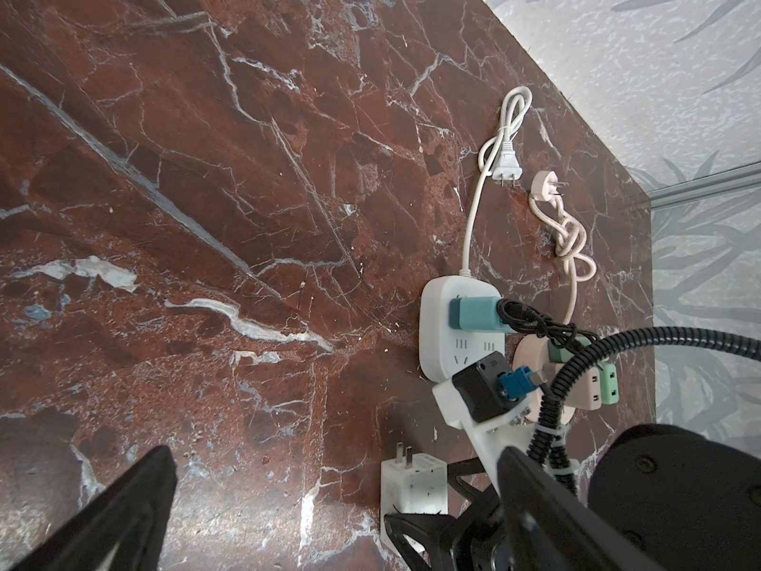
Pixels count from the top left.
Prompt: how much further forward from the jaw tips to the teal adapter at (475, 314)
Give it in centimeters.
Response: 16.7 centimeters

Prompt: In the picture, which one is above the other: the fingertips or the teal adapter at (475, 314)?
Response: the teal adapter at (475, 314)

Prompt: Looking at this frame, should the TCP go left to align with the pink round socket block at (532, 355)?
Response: no

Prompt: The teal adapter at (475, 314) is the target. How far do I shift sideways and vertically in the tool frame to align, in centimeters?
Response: right 11.7 centimeters / down 5.4 centimeters

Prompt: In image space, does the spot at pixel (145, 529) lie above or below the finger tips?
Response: below

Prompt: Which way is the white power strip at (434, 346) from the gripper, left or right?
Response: right

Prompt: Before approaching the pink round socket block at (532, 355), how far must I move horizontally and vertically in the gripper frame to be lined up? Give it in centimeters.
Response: right 22.8 centimeters / down 14.9 centimeters

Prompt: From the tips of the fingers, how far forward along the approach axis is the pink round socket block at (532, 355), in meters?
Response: 0.235 meters

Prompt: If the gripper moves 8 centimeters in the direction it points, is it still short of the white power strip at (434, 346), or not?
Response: yes

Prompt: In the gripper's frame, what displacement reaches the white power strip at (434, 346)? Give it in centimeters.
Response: right 8.9 centimeters / down 9.0 centimeters / forward 17.4 centimeters

